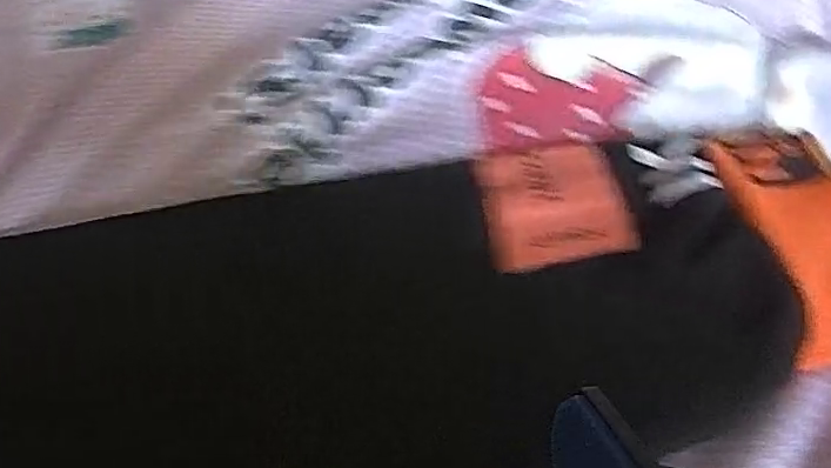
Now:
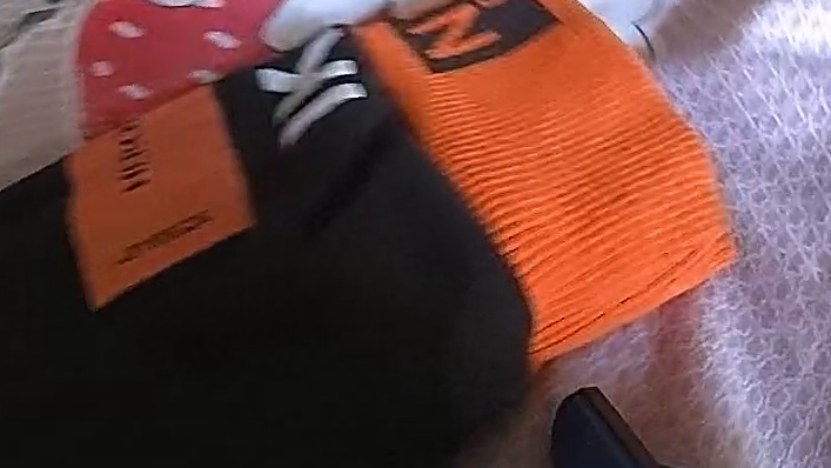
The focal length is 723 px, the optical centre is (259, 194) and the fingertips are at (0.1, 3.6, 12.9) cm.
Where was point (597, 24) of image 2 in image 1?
out of view
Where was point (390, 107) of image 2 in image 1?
[733, 198]
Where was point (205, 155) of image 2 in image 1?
[598, 192]
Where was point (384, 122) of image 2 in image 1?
[730, 206]
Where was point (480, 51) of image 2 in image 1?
[781, 180]
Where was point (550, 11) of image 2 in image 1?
[822, 169]
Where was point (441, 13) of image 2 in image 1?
[754, 148]
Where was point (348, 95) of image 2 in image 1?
[709, 183]
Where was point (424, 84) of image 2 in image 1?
[752, 190]
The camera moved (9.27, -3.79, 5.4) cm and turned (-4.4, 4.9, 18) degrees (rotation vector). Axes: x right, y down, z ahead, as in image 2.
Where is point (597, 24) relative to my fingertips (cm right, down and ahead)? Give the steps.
Same point in image 1: out of view, so can't triangulate
Depth ≈ 13.5 cm
Right of the camera ≈ 7.0 cm
Down from the camera ≈ -3.5 cm
Offset = (right, down, depth) - fingertips = (7.0, -3.5, 13.5) - (0.1, 3.6, 12.9) = (6.9, -7.1, 0.6) cm
Between the fingers? no
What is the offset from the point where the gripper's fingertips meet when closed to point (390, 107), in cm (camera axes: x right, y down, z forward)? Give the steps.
Same point in image 1: (733, 198)
Lens distortion: too large to triangulate
Depth ≈ 14.1 cm
Right of the camera = (x - centre x) * depth / focal length = (390 - 259) * 14.1 / 723 = 2.6 cm
Down from the camera = (y - centre y) * depth / focal length = (107 - 194) * 14.1 / 723 = -1.7 cm
Offset = (right, down, depth) - fingertips = (2.6, -1.7, 14.1) - (0.1, 3.6, 12.9) = (2.5, -5.3, 1.2) cm
Between the fingers? no
